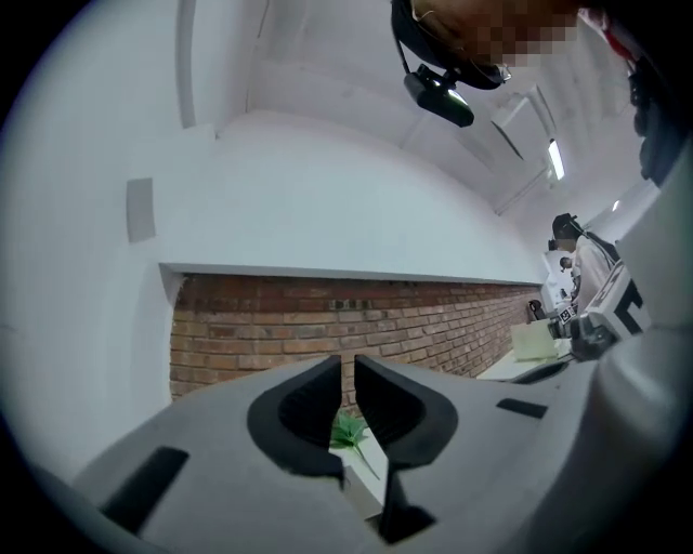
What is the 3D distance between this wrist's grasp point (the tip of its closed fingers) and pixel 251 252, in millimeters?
598

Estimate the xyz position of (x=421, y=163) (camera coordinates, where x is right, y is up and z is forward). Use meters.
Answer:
(0.921, 1.400, 1.683)

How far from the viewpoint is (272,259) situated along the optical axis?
0.580m

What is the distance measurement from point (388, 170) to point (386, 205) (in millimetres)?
521

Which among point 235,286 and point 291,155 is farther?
point 291,155

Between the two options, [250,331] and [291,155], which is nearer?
[250,331]

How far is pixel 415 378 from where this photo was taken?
0.066 meters

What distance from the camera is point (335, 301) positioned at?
2.501ft

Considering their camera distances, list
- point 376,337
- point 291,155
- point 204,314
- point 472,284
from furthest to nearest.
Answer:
point 472,284 → point 291,155 → point 376,337 → point 204,314

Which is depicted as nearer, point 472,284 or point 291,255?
point 291,255

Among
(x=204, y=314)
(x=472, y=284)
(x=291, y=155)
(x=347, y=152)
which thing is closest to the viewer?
(x=204, y=314)

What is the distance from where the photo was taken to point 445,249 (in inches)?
40.61

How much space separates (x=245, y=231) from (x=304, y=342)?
0.516 meters

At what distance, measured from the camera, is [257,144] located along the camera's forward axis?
819 millimetres

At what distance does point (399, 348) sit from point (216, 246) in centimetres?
93.4

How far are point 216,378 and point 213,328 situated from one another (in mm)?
195

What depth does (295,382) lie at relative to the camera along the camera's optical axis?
7.3 cm

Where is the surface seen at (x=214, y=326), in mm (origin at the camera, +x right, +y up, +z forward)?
(-529, -199, 534)

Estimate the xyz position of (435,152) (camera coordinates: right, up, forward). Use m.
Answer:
(1.181, 1.669, 1.708)

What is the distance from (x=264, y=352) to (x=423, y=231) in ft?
3.684

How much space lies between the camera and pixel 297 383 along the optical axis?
7.2cm

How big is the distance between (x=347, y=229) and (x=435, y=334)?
794 millimetres

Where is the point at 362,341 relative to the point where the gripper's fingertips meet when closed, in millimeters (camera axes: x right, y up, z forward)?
(61, -247, 614)

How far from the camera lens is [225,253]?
1.709ft

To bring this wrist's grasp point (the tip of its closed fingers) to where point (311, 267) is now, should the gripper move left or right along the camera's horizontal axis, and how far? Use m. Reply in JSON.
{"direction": "left", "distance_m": 0.147}

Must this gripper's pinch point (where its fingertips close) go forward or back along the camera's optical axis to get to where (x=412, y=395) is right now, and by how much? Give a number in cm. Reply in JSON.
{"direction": "back", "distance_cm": 5.5}

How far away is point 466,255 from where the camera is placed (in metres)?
1.123
